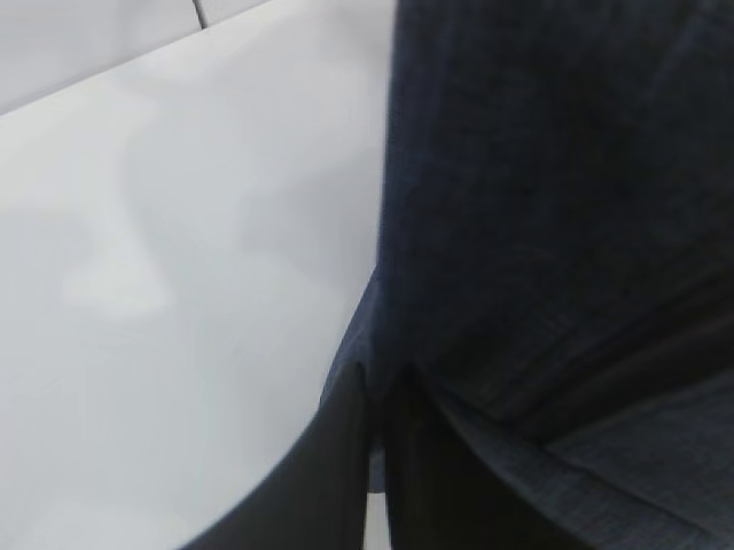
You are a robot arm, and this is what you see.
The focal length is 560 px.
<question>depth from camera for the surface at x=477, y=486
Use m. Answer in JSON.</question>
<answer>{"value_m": 0.074}</answer>
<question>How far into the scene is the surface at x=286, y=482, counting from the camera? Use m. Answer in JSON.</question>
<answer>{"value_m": 0.075}</answer>
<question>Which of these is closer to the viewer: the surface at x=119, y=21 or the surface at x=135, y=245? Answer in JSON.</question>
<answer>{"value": "surface at x=135, y=245"}</answer>
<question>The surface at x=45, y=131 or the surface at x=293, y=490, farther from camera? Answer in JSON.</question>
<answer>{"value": "surface at x=45, y=131"}</answer>
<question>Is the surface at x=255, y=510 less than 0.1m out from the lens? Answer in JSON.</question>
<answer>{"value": true}</answer>
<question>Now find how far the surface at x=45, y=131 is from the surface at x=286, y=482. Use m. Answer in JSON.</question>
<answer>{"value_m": 0.324}</answer>
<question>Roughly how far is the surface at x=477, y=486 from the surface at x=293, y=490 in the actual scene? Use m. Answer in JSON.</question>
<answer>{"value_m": 0.024}</answer>
